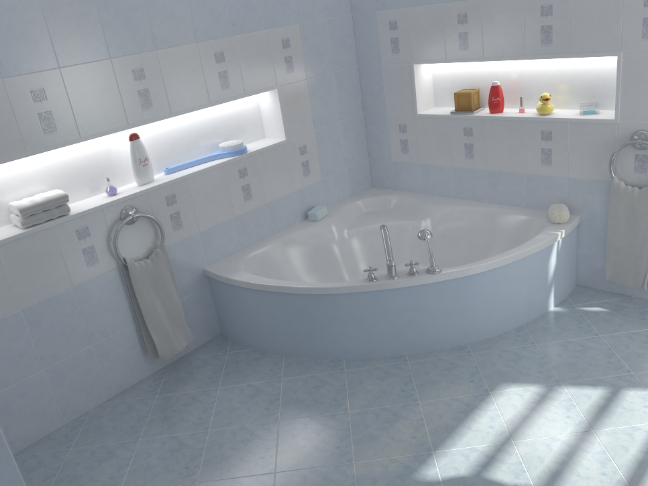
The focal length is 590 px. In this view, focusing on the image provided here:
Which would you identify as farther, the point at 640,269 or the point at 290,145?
the point at 290,145

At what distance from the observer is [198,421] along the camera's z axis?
288 cm

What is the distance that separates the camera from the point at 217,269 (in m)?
3.43

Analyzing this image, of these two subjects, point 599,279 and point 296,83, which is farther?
point 296,83

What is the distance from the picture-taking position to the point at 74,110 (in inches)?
110

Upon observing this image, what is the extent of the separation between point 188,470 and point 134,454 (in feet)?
1.07

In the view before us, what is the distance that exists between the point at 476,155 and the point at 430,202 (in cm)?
44

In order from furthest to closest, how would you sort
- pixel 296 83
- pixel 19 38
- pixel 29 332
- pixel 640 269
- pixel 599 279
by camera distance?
pixel 296 83 → pixel 599 279 → pixel 640 269 → pixel 29 332 → pixel 19 38

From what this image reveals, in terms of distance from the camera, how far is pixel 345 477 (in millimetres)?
2409

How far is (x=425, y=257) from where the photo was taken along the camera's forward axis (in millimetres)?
3883

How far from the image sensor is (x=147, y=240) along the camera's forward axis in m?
3.17

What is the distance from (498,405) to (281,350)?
1.21m

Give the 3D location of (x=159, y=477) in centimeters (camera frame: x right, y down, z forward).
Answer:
(-71, 101, 257)

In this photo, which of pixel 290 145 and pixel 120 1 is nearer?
pixel 120 1

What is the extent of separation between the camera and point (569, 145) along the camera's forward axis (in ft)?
10.8

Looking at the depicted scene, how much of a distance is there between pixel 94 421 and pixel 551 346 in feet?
7.70

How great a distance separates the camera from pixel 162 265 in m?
3.19

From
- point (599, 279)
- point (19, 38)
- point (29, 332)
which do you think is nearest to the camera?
point (19, 38)

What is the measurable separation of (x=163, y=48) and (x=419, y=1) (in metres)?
1.57

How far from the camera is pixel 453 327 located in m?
3.10

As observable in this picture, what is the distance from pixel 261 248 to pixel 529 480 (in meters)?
2.03

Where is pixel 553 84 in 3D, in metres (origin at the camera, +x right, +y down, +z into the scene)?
(1.32, -0.91, 3.41)

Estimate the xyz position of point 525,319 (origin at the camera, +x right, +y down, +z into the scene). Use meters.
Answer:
(1.11, 0.42, 3.25)
